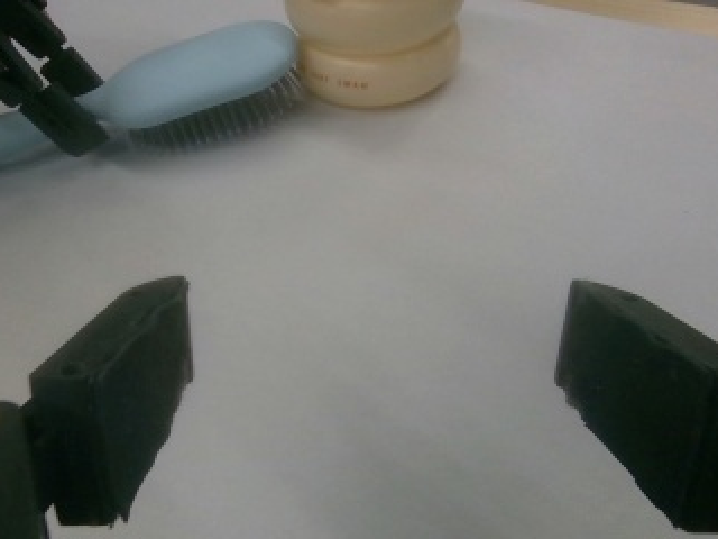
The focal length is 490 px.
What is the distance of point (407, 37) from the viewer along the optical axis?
0.26m

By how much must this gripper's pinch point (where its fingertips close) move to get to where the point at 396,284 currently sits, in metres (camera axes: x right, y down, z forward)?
(0.014, 0.000, 0.096)

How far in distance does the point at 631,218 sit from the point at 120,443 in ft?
0.74

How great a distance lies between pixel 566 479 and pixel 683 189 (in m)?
0.15

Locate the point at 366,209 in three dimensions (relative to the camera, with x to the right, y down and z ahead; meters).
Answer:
(0.003, -0.029, 0.239)

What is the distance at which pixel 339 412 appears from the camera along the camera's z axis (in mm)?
172

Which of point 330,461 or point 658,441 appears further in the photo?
point 330,461

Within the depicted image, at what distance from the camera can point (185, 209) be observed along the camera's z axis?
0.25m

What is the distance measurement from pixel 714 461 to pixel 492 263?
0.15 metres

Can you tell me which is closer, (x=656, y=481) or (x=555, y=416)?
(x=656, y=481)

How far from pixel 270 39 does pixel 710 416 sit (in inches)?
10.34

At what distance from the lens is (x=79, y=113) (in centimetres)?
25.7

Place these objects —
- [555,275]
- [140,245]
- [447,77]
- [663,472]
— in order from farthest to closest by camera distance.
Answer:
1. [447,77]
2. [140,245]
3. [555,275]
4. [663,472]

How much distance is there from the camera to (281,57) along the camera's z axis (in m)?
0.27

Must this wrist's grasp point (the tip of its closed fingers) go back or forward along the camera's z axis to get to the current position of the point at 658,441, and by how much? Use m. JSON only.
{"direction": "back", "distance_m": 0.036}

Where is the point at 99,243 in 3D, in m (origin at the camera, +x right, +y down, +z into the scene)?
(-0.130, -0.013, 0.236)

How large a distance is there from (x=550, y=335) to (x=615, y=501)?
5.9 centimetres

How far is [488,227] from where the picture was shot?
227 mm

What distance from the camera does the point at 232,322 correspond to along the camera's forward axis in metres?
0.20

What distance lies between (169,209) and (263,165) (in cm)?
5.7

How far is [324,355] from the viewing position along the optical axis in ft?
0.62

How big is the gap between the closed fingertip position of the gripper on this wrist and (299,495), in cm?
8.1

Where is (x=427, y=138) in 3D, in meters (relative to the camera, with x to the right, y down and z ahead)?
(0.038, -0.073, 0.274)

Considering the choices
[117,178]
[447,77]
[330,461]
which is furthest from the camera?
[447,77]

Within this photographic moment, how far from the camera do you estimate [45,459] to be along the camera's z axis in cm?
6.2

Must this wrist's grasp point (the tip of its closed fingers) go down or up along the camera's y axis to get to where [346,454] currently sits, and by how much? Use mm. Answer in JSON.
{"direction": "down", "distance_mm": 55}
